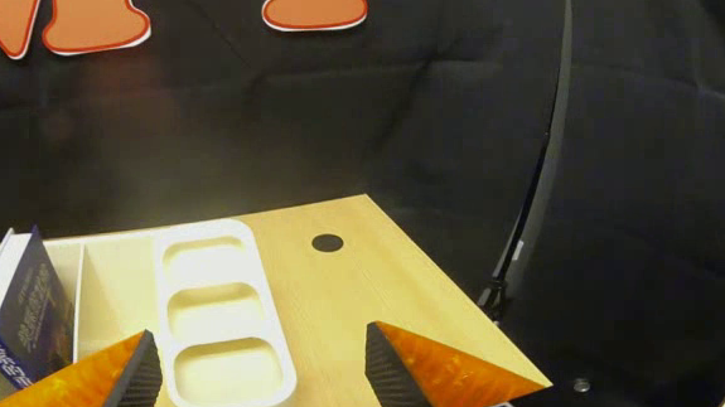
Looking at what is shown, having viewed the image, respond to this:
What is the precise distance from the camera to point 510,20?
636 millimetres

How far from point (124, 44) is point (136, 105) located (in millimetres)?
104

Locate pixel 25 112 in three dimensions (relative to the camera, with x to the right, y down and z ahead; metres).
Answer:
(-0.463, -0.137, 0.409)

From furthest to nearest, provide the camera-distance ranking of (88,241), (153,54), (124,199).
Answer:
(124,199), (153,54), (88,241)

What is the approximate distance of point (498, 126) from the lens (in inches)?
29.79

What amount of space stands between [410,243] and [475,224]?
27.3 cm

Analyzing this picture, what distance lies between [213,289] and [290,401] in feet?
0.47

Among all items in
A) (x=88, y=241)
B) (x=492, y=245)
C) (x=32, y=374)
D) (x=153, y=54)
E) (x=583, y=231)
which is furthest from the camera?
(x=492, y=245)

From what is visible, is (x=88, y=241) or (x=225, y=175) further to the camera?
(x=225, y=175)

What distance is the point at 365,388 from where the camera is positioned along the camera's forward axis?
0.44 m

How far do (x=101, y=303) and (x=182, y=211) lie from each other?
0.28 m

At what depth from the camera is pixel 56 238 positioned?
570 mm

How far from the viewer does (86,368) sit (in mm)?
98

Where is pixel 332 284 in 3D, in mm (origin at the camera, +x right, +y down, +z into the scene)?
(-40, 136, 596)

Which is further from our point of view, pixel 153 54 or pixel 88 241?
pixel 153 54

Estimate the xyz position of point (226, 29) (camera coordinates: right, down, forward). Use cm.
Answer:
(-16.9, -26.0, 46.5)

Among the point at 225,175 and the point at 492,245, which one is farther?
the point at 492,245

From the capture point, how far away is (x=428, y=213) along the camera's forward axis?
85.4 cm

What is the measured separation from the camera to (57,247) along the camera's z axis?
0.34 metres

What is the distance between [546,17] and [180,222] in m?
0.82

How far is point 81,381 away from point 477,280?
102.6 cm

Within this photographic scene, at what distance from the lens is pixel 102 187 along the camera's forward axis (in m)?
0.55

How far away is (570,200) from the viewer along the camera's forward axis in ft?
2.52
